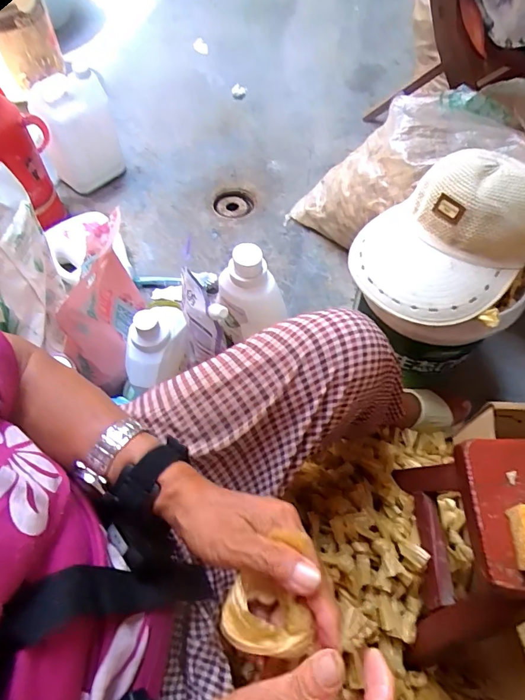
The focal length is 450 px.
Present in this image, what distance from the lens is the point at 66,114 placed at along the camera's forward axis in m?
1.025

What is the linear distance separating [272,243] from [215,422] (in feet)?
2.369

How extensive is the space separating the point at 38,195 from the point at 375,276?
788 mm

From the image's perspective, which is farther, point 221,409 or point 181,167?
point 181,167

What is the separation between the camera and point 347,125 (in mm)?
1223

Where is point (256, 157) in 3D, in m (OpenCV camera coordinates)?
(-0.018, -0.543, 1.262)

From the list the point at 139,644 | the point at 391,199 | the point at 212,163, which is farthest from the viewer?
the point at 212,163

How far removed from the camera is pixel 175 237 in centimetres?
114.6

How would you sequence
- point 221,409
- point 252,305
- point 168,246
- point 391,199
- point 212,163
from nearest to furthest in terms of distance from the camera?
point 221,409 < point 252,305 < point 391,199 < point 168,246 < point 212,163

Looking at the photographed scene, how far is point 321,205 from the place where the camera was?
100.4 centimetres

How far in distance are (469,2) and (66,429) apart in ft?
3.423

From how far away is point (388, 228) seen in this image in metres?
0.693

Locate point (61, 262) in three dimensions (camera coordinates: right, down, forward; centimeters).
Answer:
(-45.8, -19.9, 102.4)

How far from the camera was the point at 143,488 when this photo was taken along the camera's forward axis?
325 mm

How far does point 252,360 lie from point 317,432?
91 mm

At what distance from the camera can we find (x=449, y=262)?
0.634 m

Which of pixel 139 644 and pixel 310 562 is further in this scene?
pixel 139 644

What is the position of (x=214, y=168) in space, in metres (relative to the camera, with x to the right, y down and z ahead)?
(-0.140, -0.526, 1.300)

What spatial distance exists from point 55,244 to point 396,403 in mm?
843

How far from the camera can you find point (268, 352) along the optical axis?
41.8cm

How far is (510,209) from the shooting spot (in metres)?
0.599

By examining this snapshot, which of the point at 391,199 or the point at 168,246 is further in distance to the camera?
the point at 168,246

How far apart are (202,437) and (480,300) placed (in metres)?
0.441
